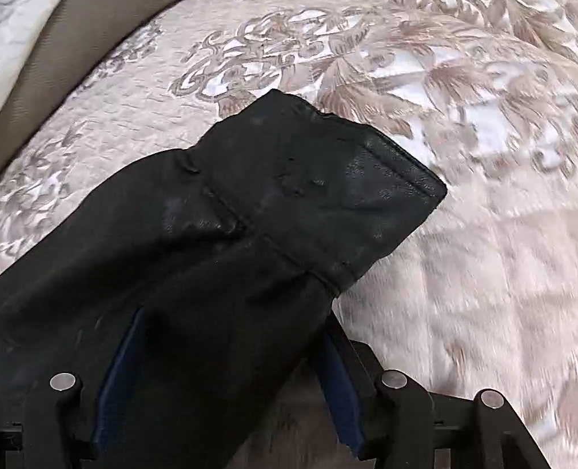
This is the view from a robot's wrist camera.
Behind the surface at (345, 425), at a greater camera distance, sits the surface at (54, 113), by 18 cm.
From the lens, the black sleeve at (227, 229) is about 10 cm away.
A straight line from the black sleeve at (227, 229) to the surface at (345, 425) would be 6 cm long.
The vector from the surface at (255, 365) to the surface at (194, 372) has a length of 2 cm.
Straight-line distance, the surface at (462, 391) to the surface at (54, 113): 35 cm.
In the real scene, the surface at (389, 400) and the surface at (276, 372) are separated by 4 cm, point to point.
